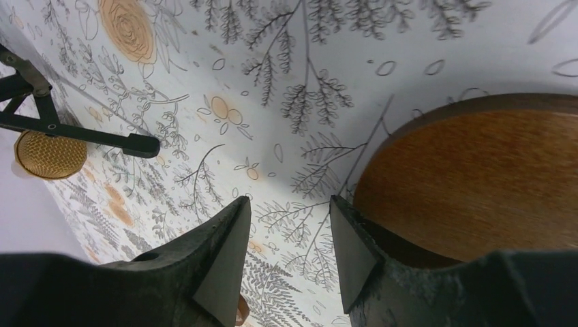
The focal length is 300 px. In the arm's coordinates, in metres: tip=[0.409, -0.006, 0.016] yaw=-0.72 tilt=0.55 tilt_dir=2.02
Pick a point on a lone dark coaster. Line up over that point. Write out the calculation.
Lone dark coaster: at (478, 177)
Spot straight below the gripper: (302, 188)
Error right in the image ~ 0.070 m
Error up in the image ~ 0.044 m
Image right, in the arm's axes = (cos(yaw), sin(yaw)) = (cos(-0.72), sin(-0.72)) = (0.752, -0.659)
Image up, in the arm's axes = (-sin(yaw), cos(yaw)) = (0.659, 0.752)
Move = error right * image right + error up * image up = 0.070 * (0.752, -0.659) + 0.044 * (0.659, 0.752) = (0.082, -0.013) m
Goal = tip + move = (0.409, -0.006) + (0.082, -0.013) = (0.491, -0.019) m
Distance to move = sqrt(0.082**2 + (-0.013)**2) = 0.083 m
Lined up to begin with (within 0.02 m)? 0.083 >= 0.02, so no
